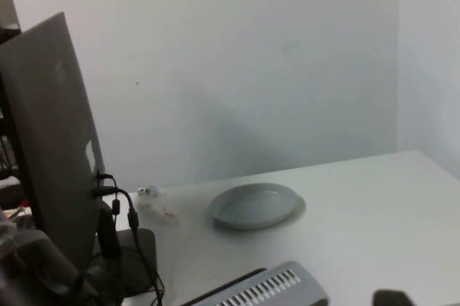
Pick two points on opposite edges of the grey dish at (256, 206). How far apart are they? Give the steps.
Real span ≈ 16.9 cm
Edge pixels: (210, 214), (302, 198)
Apparent span = √((302 − 210)² + (214 − 198)²) = 93 px
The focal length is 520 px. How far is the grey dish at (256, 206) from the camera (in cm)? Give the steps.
Depth = focal length × real span / apparent span = 520 × 16.9 / 93 = 94.5 cm
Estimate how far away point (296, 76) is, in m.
1.149
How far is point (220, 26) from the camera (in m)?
1.086
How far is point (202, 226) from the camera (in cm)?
90.7
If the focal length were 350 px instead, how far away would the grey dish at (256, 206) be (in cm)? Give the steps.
Depth = focal length × real span / apparent span = 350 × 16.9 / 93 = 63.6 cm
